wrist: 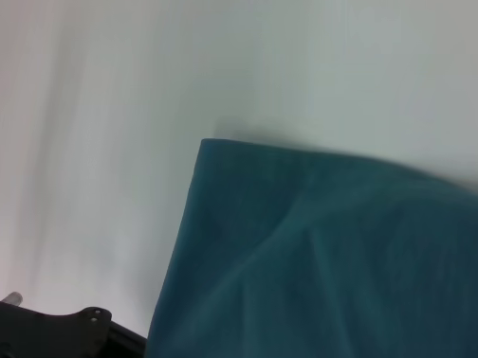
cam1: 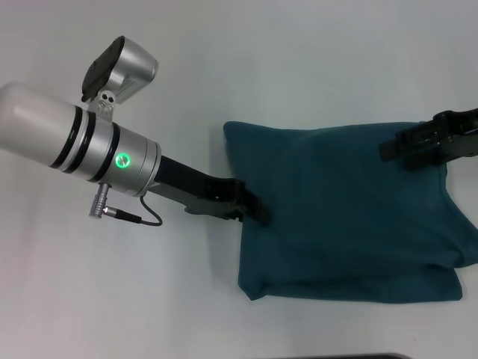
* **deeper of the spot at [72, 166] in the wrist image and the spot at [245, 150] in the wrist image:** the spot at [72, 166] in the wrist image
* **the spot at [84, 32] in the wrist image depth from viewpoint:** 21 inches
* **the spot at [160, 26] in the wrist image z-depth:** 18 inches
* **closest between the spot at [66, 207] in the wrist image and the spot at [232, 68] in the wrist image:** the spot at [232, 68] in the wrist image
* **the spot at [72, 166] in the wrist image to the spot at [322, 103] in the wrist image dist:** 11 inches
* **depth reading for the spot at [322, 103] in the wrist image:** 13 inches
